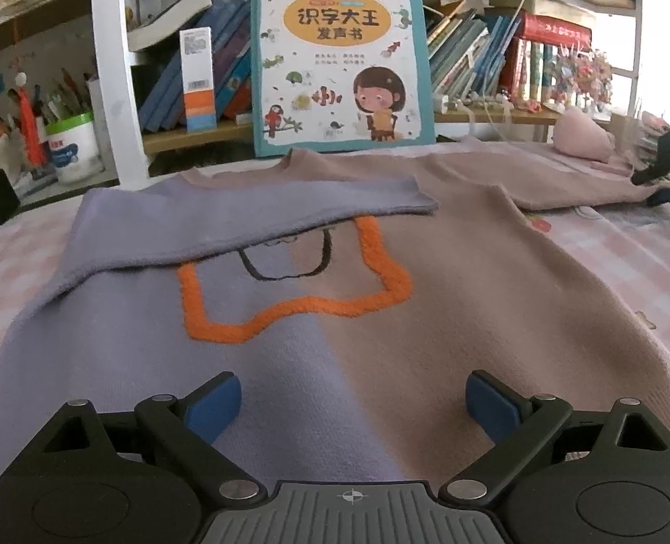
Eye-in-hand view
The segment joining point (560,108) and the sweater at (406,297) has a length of 0.67 metres.
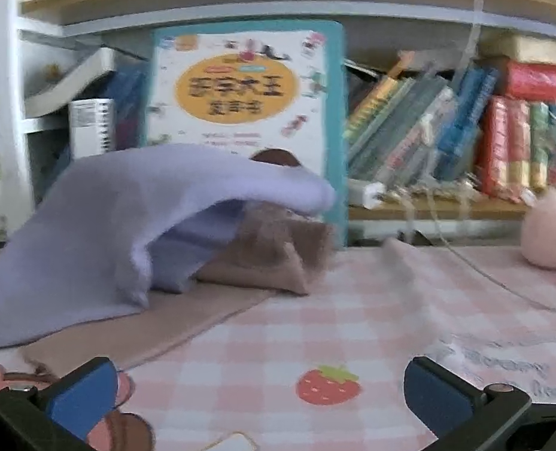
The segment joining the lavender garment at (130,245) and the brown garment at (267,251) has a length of 0.13 metres.
